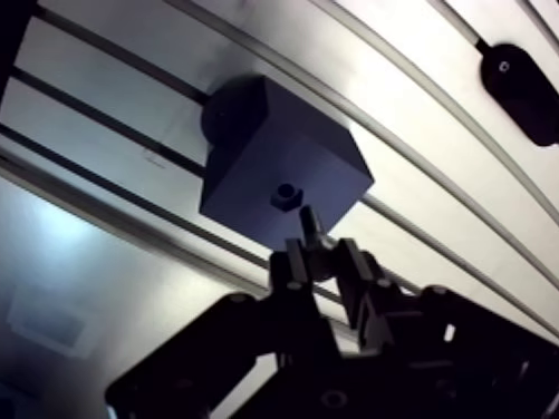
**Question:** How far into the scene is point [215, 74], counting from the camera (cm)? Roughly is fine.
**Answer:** 27 cm

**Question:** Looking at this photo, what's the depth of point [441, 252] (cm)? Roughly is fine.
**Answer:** 38 cm

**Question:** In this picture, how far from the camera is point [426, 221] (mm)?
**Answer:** 354 mm

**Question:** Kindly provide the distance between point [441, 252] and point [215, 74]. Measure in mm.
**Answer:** 259 mm

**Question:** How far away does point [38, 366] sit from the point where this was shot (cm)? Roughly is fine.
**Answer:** 43 cm

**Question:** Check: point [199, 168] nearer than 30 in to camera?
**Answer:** Yes

